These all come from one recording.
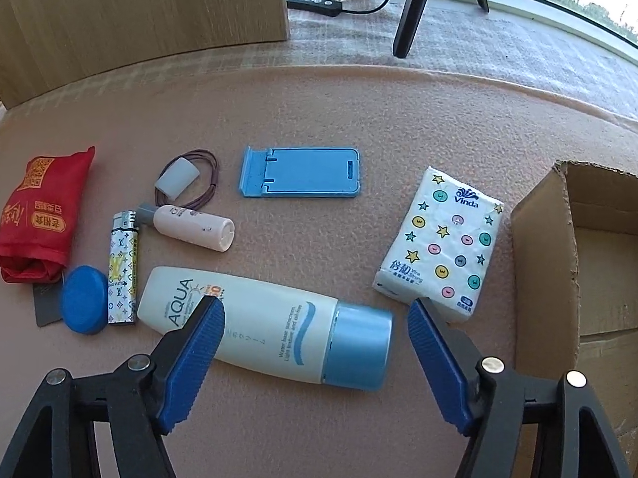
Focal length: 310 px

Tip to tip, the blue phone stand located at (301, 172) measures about 7.9 cm.
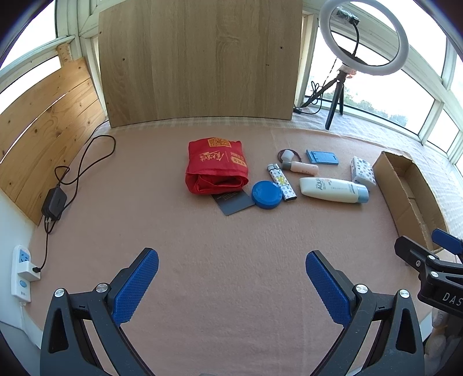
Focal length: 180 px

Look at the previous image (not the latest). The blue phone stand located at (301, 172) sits 20.2 cm from the camera.
